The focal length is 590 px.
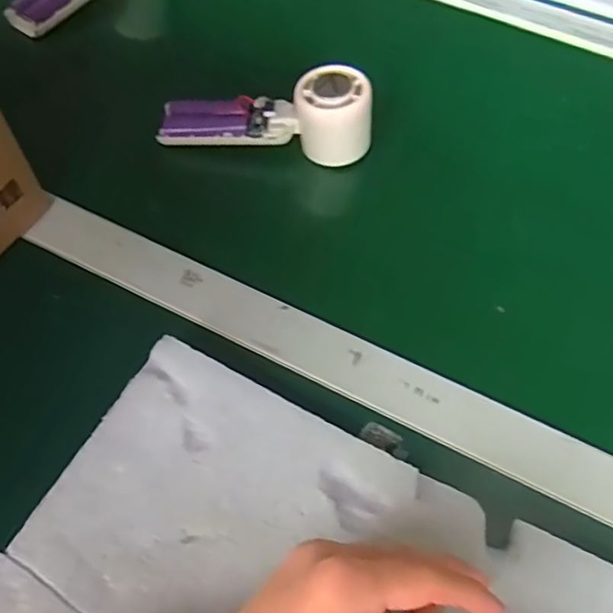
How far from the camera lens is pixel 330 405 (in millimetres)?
352

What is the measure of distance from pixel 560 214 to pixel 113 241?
1.186 ft

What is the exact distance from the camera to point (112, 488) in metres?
0.313

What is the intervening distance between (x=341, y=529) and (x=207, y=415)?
0.317 feet

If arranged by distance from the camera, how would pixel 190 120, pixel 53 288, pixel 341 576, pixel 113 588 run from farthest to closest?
pixel 190 120, pixel 53 288, pixel 113 588, pixel 341 576

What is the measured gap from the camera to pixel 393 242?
0.495m

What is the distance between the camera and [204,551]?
0.302 meters

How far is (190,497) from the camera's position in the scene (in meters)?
0.314

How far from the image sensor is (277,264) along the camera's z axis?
469mm

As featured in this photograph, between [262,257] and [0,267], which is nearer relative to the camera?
[0,267]

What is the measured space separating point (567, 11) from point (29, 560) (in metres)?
0.654

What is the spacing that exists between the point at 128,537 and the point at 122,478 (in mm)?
31

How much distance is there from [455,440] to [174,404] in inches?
6.54

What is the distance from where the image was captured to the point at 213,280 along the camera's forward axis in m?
0.400

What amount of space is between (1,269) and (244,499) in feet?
0.745

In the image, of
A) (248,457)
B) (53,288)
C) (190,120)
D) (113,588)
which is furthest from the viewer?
(190,120)

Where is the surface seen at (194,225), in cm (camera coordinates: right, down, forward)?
(-8.7, -6.3, 45.1)

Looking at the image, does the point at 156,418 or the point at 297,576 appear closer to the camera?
the point at 297,576

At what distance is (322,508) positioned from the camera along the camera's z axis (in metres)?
0.314

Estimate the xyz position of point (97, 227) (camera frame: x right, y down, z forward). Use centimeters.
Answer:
(-15.0, -5.7, 42.1)

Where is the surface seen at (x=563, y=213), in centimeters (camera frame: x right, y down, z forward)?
(21.6, -7.8, 49.4)

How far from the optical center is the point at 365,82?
0.434 m

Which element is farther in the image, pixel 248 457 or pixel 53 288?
pixel 53 288
